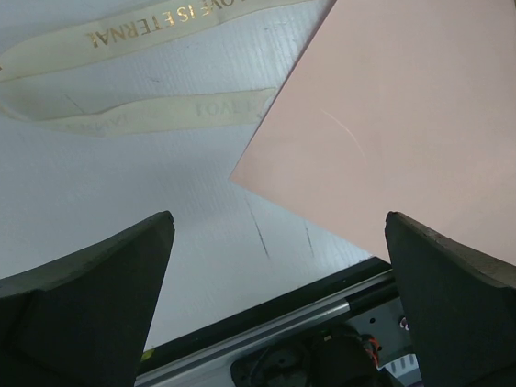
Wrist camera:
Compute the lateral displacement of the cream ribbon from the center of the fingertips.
left: 9.6 cm
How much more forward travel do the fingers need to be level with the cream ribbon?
15.1 cm
